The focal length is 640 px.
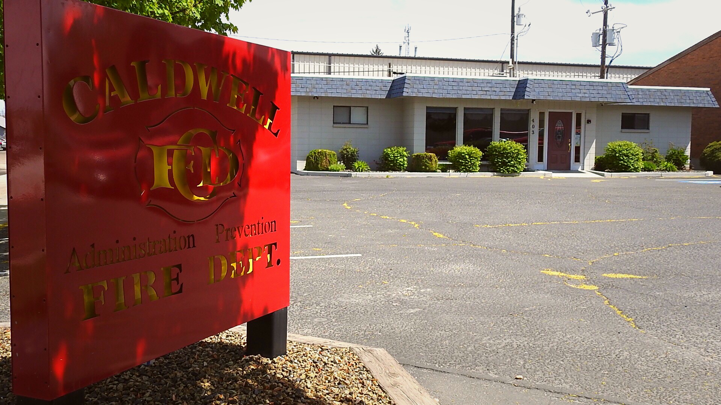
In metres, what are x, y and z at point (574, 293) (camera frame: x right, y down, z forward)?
(2.27, 0.97, 6.77)

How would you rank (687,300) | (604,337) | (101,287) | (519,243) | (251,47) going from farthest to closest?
(519,243), (687,300), (604,337), (251,47), (101,287)

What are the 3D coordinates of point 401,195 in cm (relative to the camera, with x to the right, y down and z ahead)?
(108, -18, 1683)

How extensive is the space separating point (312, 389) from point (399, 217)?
8919 millimetres

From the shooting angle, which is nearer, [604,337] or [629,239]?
[604,337]

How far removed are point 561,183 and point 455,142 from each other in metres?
7.44

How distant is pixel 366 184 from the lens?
67.2ft

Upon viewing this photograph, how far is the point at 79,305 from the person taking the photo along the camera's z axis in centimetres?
292

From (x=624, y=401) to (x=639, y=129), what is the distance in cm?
2861

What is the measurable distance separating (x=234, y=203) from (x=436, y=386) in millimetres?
1817

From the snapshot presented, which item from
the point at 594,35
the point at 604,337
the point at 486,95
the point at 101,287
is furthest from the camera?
the point at 594,35

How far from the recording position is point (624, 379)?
4.44m

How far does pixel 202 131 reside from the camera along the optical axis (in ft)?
11.7

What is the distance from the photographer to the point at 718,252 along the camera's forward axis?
29.9 ft

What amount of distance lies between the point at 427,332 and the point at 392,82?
2334 centimetres

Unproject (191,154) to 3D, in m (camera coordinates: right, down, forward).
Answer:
(-0.93, -0.26, 3.51)

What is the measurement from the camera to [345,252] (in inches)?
350

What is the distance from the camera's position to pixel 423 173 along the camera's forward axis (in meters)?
25.1

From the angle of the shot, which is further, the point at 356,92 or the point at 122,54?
the point at 356,92

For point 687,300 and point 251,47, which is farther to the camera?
point 687,300

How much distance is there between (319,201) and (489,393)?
11.5m

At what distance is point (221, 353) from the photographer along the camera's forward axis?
438 centimetres

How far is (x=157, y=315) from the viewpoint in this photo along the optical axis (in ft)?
11.1
